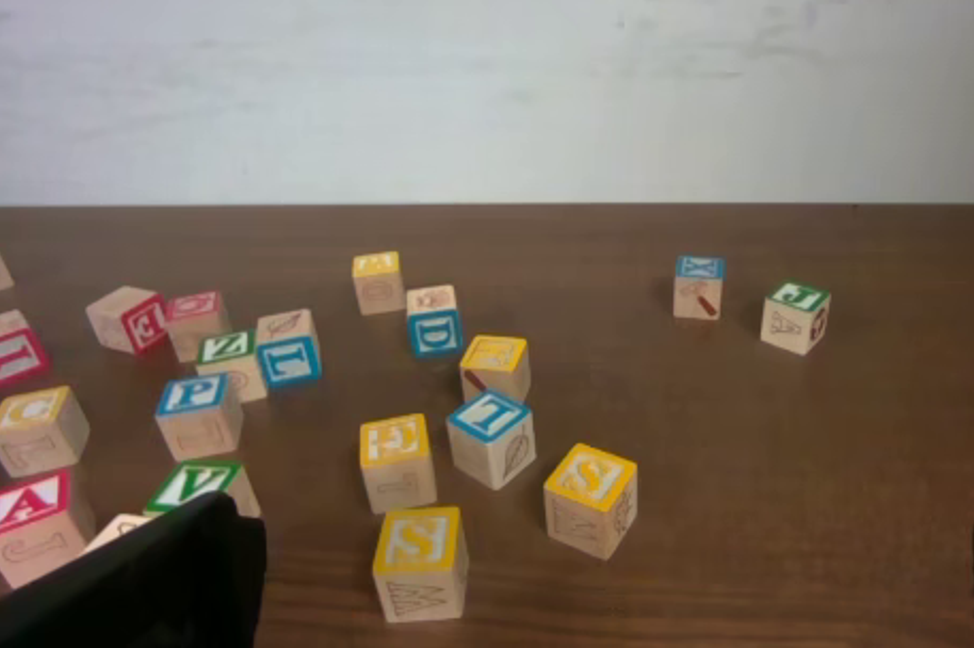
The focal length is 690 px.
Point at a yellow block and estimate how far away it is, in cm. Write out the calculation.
Location: (593, 476)
Edge pixels: (560, 464), (624, 490)
Size in the image = sqrt((624 - 560)**2 + (490 - 464)**2) = 69 px
Actual size ~ 3.0 cm
Distance from the camera = focal length * actual size / size in the image = 690 * 3.0 / 69 = 30.0 cm
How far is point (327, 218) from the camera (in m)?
0.643
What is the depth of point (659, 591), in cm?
28.8
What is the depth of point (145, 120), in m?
0.639
